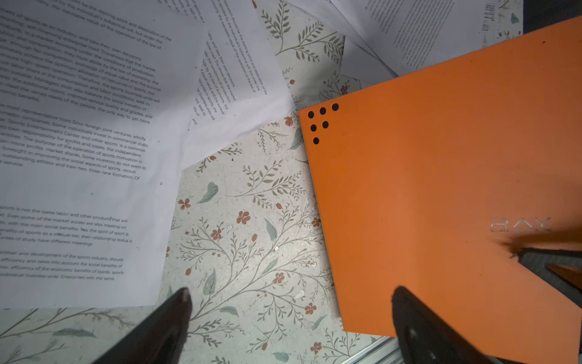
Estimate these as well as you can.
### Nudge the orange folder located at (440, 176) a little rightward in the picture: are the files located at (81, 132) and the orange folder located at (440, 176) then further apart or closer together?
further apart

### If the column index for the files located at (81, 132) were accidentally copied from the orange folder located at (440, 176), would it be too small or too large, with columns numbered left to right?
too large

